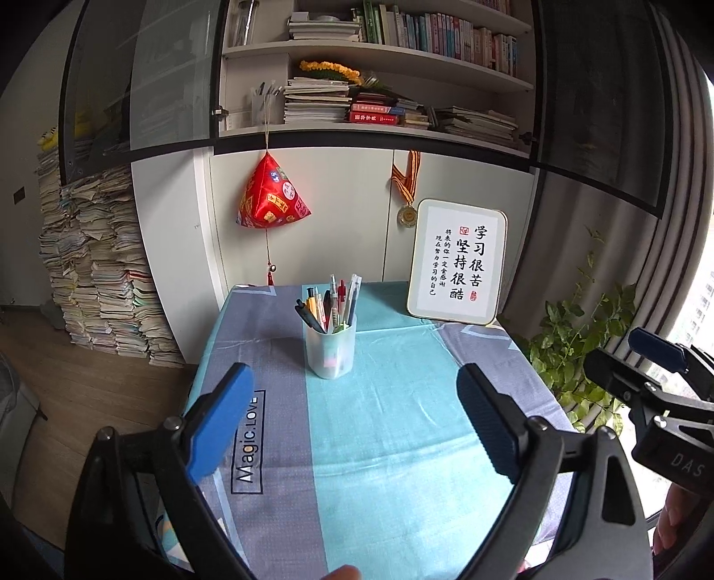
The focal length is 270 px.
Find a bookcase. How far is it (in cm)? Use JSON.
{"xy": [437, 81], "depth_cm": 81.2}
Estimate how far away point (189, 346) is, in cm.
89.2
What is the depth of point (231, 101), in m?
0.62
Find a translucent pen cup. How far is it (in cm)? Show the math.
Pixel: (330, 353)
Edge pixels: (306, 349), (354, 348)
Apparent size = √((354 − 306)² + (349 − 348)²) = 48 px
Real size ≈ 7.1 cm
Distance = focal length × real size / apparent size = 270 × 7.1 / 48 = 39.9 cm
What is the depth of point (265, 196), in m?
0.59
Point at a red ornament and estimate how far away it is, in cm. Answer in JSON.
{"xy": [271, 202], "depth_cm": 59.7}
